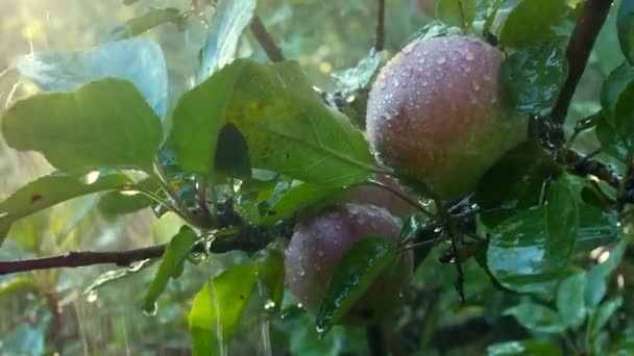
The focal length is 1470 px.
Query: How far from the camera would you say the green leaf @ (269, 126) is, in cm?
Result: approximately 61 centimeters
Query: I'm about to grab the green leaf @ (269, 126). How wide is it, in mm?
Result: approximately 45 millimeters
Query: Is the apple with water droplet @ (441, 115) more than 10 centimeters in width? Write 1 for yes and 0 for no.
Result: 0
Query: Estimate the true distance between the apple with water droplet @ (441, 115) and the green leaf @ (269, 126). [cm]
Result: approximately 7 centimeters
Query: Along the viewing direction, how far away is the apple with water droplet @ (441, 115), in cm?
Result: approximately 60 centimeters
